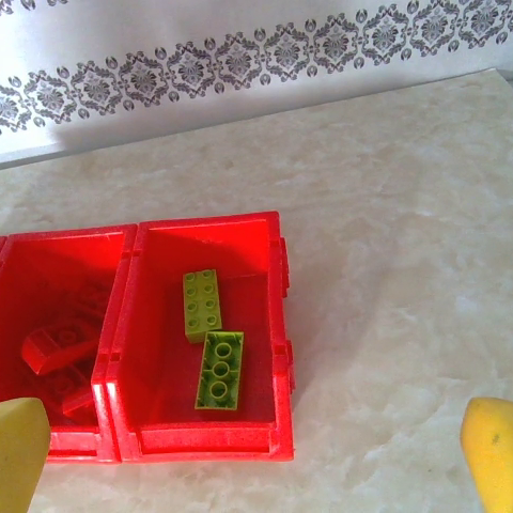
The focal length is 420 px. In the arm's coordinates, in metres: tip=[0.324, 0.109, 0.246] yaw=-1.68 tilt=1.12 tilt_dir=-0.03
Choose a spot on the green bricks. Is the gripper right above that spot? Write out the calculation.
Green bricks: at (219, 369)
Going straight down, the gripper lands: below the picture
Error right in the picture ≈ -0.060 m
Error up in the picture ≈ 0.107 m
Picture right, in the arm's axes = (cos(yaw), sin(yaw)) = (cos(-1.68), sin(-1.68)) = (-0.109, -0.994)
Picture up, in the arm's axes = (-sin(yaw), cos(yaw)) = (0.994, -0.109)
Move = error right × picture right + error up × picture up = -0.060 × (-0.109, -0.994) + 0.107 × (0.994, -0.109) = (0.113, 0.048) m
New position = tip + move = (0.324, 0.109) + (0.113, 0.048) = (0.437, 0.157) m
Length of the move = √(0.113² + 0.048²) = 0.123 m
Lined up (within 0.02 m)? 0.123 ≥ 0.02, so no
